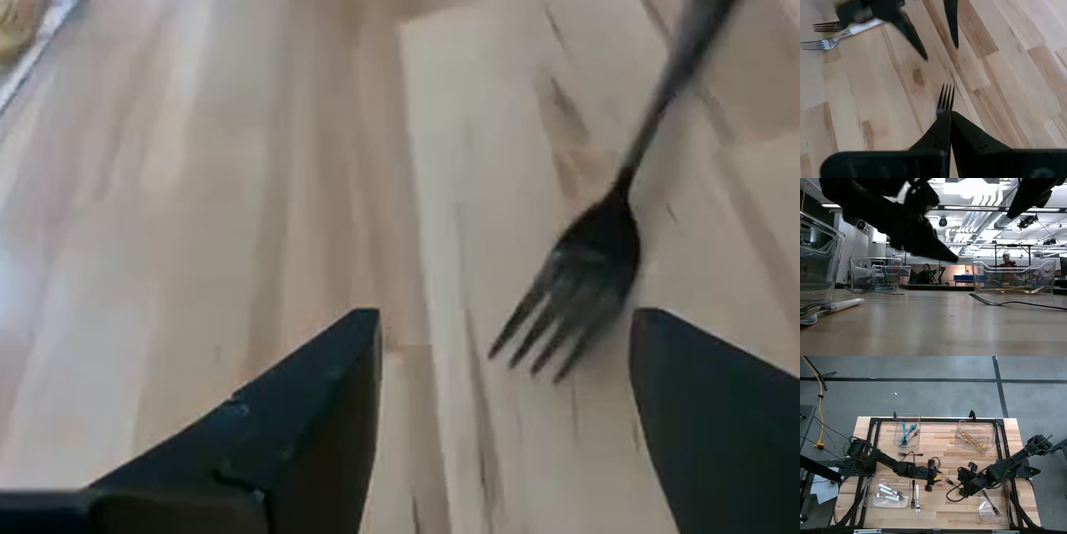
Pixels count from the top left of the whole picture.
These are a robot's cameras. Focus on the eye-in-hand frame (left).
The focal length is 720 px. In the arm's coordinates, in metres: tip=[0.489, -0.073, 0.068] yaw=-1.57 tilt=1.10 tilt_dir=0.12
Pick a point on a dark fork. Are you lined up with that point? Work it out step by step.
Dark fork: at (612, 228)
Going straight down, the gripper lands at: (571, 510)
Offset right in the picture ~ 0.021 m
Offset up in the picture ~ 0.075 m
Picture right, in the arm's axes = (cos(yaw), sin(yaw)) = (cos(-1.57), sin(-1.57)) = (0.001, -1.000)
Picture up, in the arm's axes = (-sin(yaw), cos(yaw)) = (1.000, 0.001)
Move = offset right * picture right + offset up * picture up = 0.021 * (0.001, -1.000) + 0.075 * (1.000, 0.001) = (0.075, -0.021) m
Goal = tip + move = (0.489, -0.073) + (0.075, -0.021) = (0.564, -0.094) m
Distance to move = sqrt(0.075**2 + (-0.021)**2) = 0.078 m
Lined up (within 0.02 m)? 0.078 >= 0.02, so no
